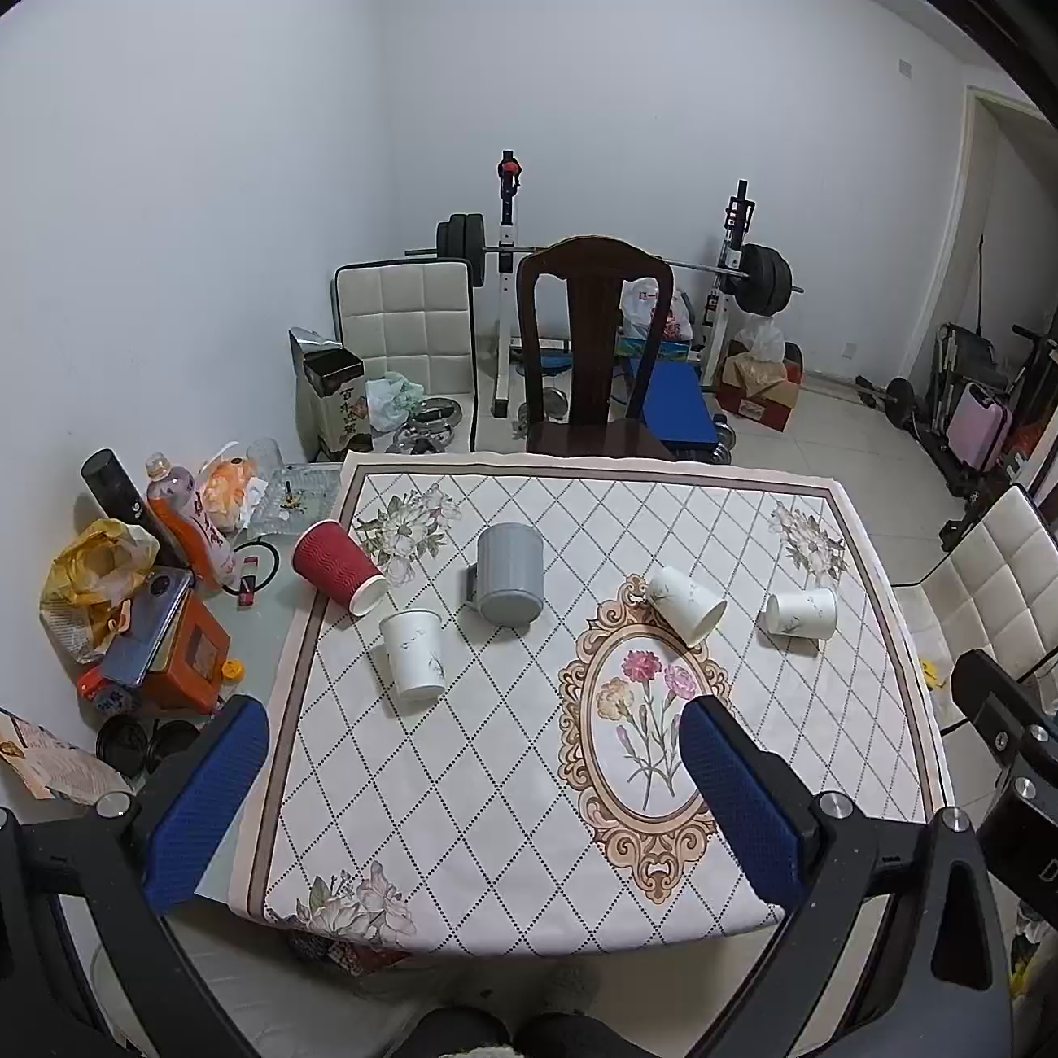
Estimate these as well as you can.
The grey cup at (505, 582): which way does the small bottle have to move to get there, right or left?
Answer:
Right.
Is a finger opening of 30 mm wide enough for the red ribbed paper cup at (329, 560)? Yes or no?
Answer:
No.
Would a person carrying the white paper cup at (808, 615) over to the small bottle have to move it toward the right or the left side of the photo?
Answer:
Left.
Which direction, right or left, would a robot push the grey cup at (505, 582) to get it to the red ribbed paper cup at (329, 560)?
Answer:
Left.
